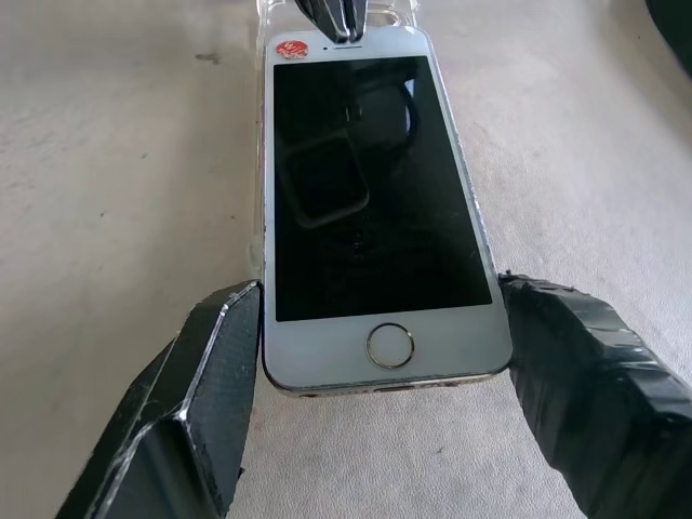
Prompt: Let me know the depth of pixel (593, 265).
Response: Approximately 13.2 centimeters

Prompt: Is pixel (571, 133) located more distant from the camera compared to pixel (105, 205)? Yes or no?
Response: Yes

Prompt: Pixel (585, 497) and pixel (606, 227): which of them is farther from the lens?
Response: Pixel (606, 227)

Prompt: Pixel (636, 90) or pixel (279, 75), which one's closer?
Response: Pixel (279, 75)

